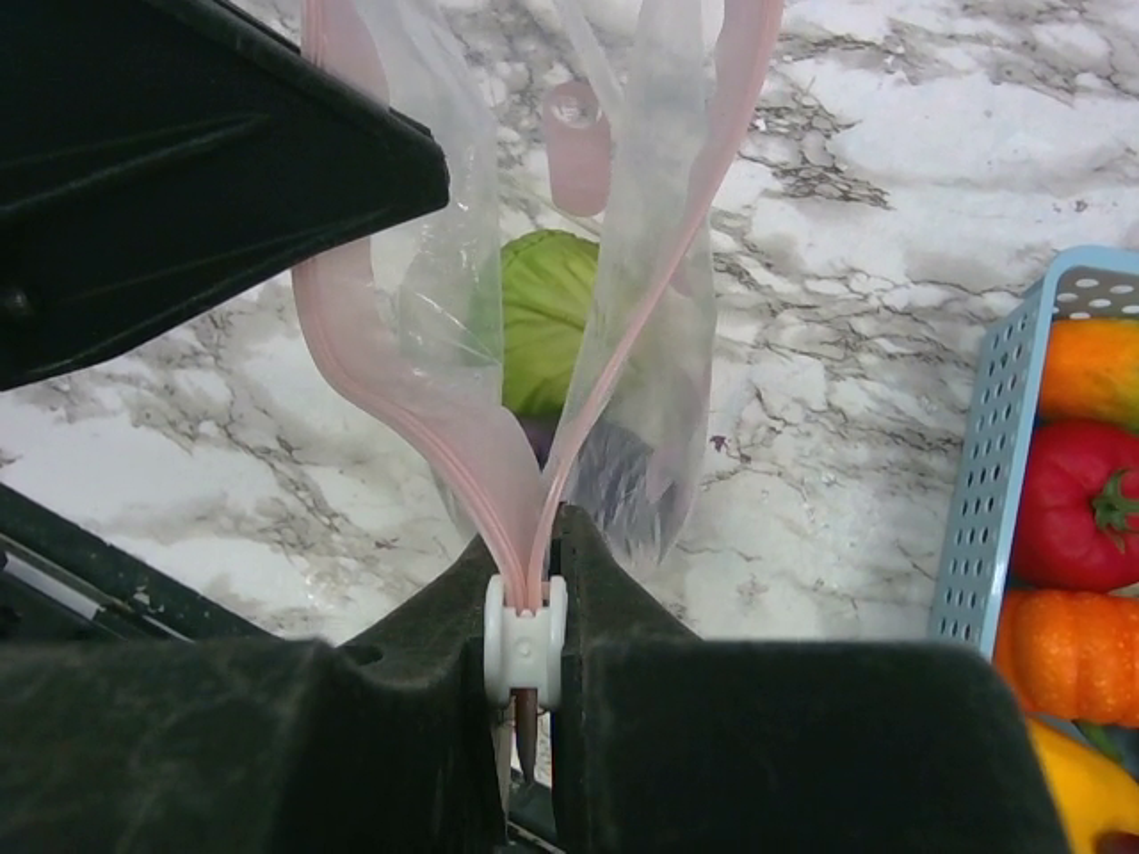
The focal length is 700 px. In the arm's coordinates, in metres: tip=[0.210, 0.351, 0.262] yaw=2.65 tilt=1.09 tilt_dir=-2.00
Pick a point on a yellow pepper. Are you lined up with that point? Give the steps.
Yellow pepper: pixel (1093, 790)
Going straight down, the gripper lands at: (547, 523)
Gap right in the picture: about 0.043 m
Gap up in the picture: about -0.023 m
Picture right, in the arm's axes = (cos(yaw), sin(yaw)) = (cos(2.65), sin(2.65)) = (-0.882, 0.472)
Picture up, in the arm's axes = (-sin(yaw), cos(yaw)) = (-0.472, -0.882)
Move = gap right * picture right + gap up * picture up = 0.043 * (-0.882, 0.472) + (-0.023) * (-0.472, -0.882) = (-0.027, 0.041) m
Target = tip + move = (0.210, 0.351) + (-0.027, 0.041) = (0.183, 0.392) m
Distance to move = sqrt((-0.027)^2 + 0.041^2) = 0.049 m
Lined up (within 0.02 m)? 0.049 >= 0.02, so no
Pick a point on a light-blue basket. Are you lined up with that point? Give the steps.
Light-blue basket: pixel (1090, 280)
Going straight down, the gripper lands at: (547, 523)
Gap right in the picture: about 0.220 m
Gap up in the picture: about 0.118 m
Picture right, in the arm's axes = (cos(yaw), sin(yaw)) = (cos(2.65), sin(2.65)) = (-0.882, 0.472)
Picture up, in the arm's axes = (-sin(yaw), cos(yaw)) = (-0.472, -0.882)
Move = gap right * picture right + gap up * picture up = 0.220 * (-0.882, 0.472) + 0.118 * (-0.472, -0.882) = (-0.250, 0.000) m
Target = tip + move = (0.210, 0.351) + (-0.250, 0.000) = (-0.040, 0.351) m
Distance to move = sqrt((-0.250)^2 + 0.000^2) = 0.250 m
Lined up (within 0.02 m)? 0.250 >= 0.02, so no
